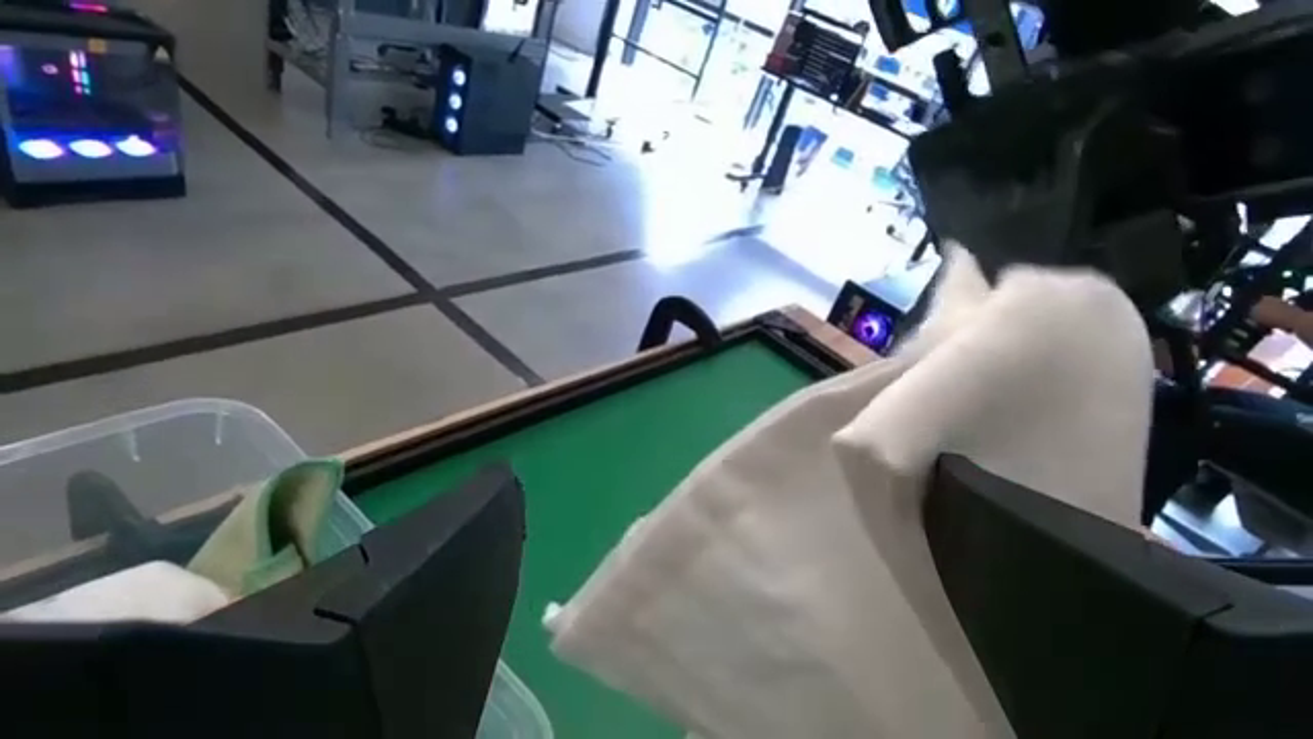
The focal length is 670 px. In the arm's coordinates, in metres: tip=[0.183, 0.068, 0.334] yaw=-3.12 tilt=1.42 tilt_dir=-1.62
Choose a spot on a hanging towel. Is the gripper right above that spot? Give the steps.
Hanging towel: pixel (823, 512)
Spot straight below the gripper: (680, 570)
Gap right in the image ≈ 0.020 m
Gap up in the image ≈ 0.006 m
Image right, in the arm's axes = (cos(yaw), sin(yaw)) = (cos(-3.12), sin(-3.12)) = (-1.000, -0.022)
Image up, in the arm's axes = (-sin(yaw), cos(yaw)) = (0.022, -1.000)
Move = gap right × image right + gap up × image up = 0.020 × (-1.000, -0.022) + 0.006 × (0.022, -1.000) = (-0.020, -0.006) m
Goal = tip + move = (0.183, 0.068) + (-0.020, -0.006) = (0.163, 0.062) m
Length of the move = √((-0.020)² + (-0.006)²) = 0.021 m
Lined up (within 0.02 m)? 0.021 ≥ 0.02, so no
